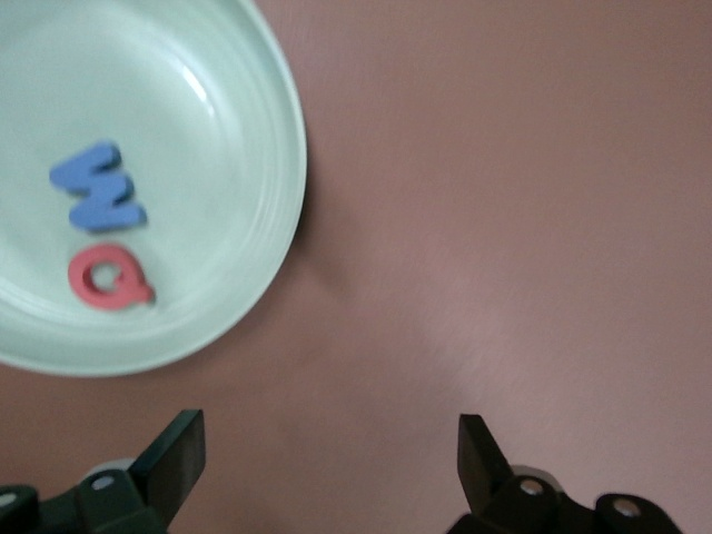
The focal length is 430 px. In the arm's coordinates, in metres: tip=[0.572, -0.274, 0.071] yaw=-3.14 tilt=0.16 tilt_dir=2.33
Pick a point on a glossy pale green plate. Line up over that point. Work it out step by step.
Glossy pale green plate: pixel (181, 80)
Where the gripper would land: (325, 355)
Error right in the image ≈ -0.063 m
Error up in the image ≈ 0.141 m
Image right, in the arm's axes = (cos(yaw), sin(yaw)) = (cos(-3.14), sin(-3.14)) = (-1.000, -0.002)
Image up, in the arm's axes = (-sin(yaw), cos(yaw)) = (0.002, -1.000)
Move = error right × image right + error up × image up = -0.063 × (-1.000, -0.002) + 0.141 × (0.002, -1.000) = (0.063, -0.141) m
New position = tip + move = (0.572, -0.274) + (0.063, -0.141) = (0.635, -0.415) m
Length of the move = √(0.063² + (-0.141)²) = 0.154 m
Lined up already (within 0.02 m)? 0.154 ≥ 0.02, so no
